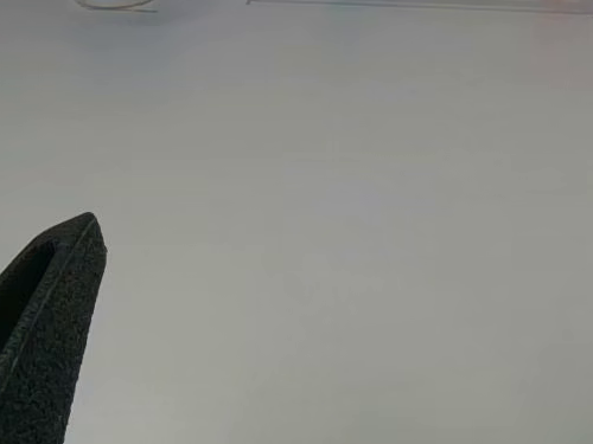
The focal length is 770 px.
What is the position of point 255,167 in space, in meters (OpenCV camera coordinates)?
(-0.019, -0.026, 0.378)

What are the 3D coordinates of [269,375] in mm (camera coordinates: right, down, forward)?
(-9, 56, 276)

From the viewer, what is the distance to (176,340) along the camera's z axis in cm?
29.1

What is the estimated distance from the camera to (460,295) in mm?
305

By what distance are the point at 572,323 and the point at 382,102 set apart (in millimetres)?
183

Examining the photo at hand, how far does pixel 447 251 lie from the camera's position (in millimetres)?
327

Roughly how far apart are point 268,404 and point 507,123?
0.722 ft

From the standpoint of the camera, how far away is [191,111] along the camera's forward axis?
16.54 inches

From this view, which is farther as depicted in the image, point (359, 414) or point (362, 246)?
point (362, 246)

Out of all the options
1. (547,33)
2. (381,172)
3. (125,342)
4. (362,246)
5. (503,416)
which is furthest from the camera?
(547,33)

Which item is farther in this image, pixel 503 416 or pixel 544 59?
pixel 544 59

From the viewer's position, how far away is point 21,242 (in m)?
0.336

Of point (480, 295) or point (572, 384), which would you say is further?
point (480, 295)

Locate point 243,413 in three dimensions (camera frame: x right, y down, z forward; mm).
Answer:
(-18, 67, 264)

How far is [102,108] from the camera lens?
0.426 meters

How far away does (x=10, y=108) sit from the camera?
0.427 m

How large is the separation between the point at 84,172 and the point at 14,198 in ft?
0.112

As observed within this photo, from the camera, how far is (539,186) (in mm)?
361

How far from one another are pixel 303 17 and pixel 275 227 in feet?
0.740

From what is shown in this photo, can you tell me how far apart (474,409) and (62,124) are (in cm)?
26.6

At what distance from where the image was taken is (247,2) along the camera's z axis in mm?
536

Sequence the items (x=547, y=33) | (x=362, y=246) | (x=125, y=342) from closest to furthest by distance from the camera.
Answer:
1. (x=125, y=342)
2. (x=362, y=246)
3. (x=547, y=33)

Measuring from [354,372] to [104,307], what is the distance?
0.335 feet
